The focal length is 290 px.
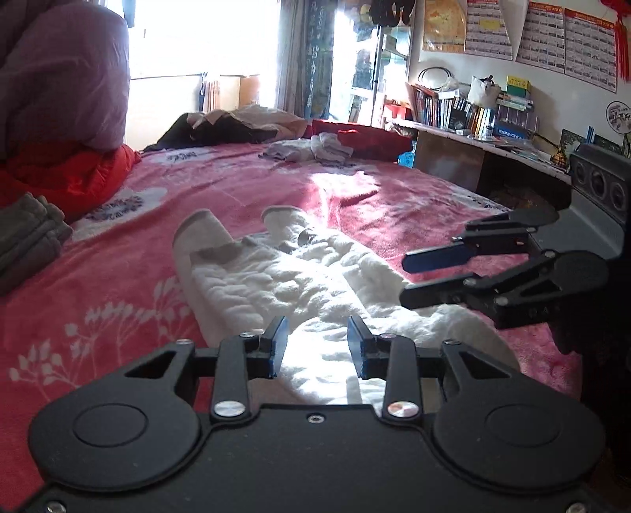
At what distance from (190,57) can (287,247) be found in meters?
3.577

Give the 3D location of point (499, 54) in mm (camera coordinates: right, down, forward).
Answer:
(1122, -1231, 1224)

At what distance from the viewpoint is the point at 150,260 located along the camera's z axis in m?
0.303

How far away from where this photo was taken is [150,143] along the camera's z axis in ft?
8.954

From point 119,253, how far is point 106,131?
1.120 ft

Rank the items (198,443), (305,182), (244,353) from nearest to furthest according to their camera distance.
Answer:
1. (198,443)
2. (244,353)
3. (305,182)

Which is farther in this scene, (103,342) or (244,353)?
(103,342)

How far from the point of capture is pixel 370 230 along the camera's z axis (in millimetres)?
434

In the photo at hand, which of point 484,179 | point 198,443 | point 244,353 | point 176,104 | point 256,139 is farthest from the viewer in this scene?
point 176,104

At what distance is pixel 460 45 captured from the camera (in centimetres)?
140.5

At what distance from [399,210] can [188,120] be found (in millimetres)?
951

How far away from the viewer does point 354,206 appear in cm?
50.0

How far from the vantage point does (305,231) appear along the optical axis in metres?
0.319

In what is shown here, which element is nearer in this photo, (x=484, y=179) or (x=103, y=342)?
(x=103, y=342)

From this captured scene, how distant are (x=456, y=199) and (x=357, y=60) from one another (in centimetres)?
175.0

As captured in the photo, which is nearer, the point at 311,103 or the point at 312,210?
the point at 312,210

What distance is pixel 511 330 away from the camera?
0.269m

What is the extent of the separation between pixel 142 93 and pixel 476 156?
10.774 feet

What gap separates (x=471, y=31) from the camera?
130.1 cm

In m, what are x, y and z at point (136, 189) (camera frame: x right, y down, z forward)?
(-0.387, -0.140, 0.534)

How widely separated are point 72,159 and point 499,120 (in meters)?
1.866

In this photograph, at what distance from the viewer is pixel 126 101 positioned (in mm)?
504

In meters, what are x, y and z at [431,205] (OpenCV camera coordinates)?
(0.236, -0.101, 0.567)
